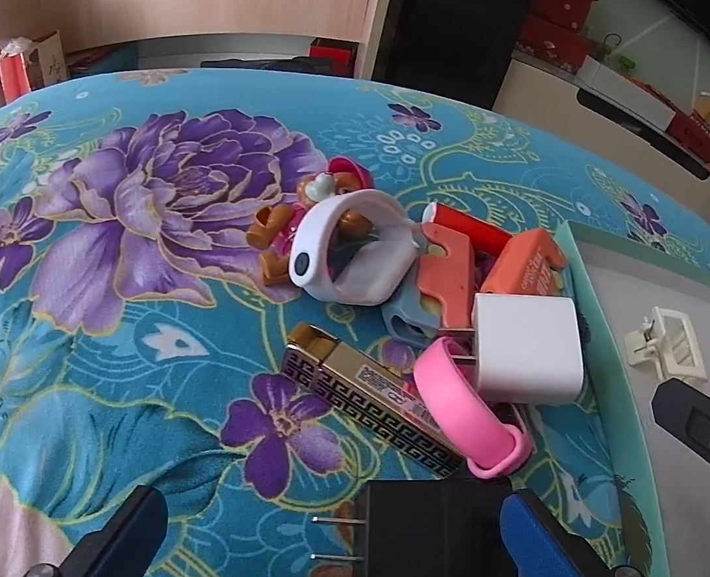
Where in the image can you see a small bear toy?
(331, 190)

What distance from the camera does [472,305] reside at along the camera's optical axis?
0.595ft

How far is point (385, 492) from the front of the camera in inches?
4.37

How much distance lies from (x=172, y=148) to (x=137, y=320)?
14.7 cm

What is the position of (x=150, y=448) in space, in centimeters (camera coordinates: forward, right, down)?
(12.4, -7.5, 5.6)

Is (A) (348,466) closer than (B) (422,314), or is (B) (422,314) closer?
(A) (348,466)

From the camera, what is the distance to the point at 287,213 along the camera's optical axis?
185mm

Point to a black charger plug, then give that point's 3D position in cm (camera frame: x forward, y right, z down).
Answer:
(432, 539), at (10.2, 2.5, 7.4)

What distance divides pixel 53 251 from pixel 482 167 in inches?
11.60

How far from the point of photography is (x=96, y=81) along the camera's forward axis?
0.324 meters

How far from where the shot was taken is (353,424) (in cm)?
14.9

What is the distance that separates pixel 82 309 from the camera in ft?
0.519

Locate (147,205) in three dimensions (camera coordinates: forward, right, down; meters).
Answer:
(0.208, -0.118, -0.053)

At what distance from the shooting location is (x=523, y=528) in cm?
8.6

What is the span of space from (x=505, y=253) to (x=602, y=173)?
0.269 metres

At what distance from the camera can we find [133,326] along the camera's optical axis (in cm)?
15.8

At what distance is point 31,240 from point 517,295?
255 mm

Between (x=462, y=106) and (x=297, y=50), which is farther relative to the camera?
(x=297, y=50)
